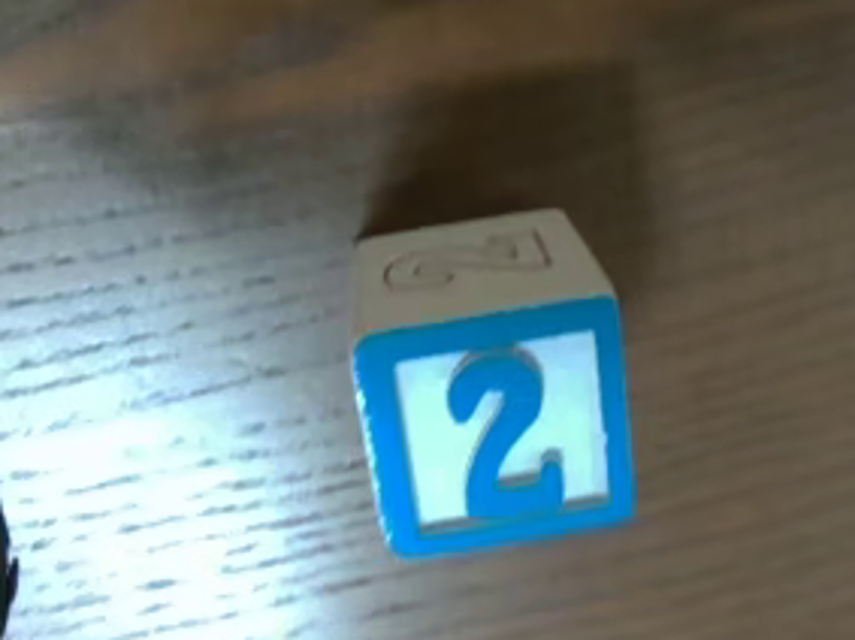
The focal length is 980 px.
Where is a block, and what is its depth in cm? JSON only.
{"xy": [490, 387], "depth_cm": 10.8}
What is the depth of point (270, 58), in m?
0.126
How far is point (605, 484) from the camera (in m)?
0.113
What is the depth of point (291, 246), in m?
0.133
